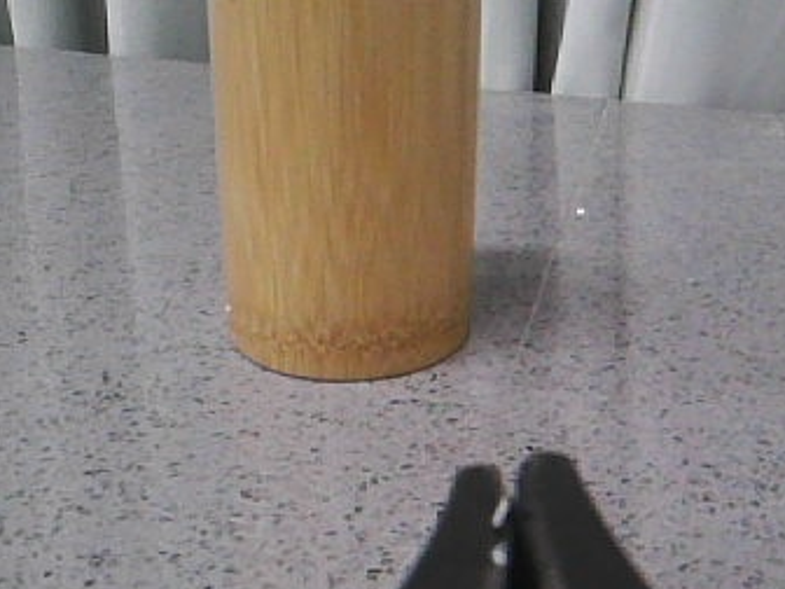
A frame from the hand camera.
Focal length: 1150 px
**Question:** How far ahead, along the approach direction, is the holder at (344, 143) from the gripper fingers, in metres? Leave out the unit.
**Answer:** 0.207

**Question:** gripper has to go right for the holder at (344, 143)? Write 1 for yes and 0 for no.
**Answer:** 0

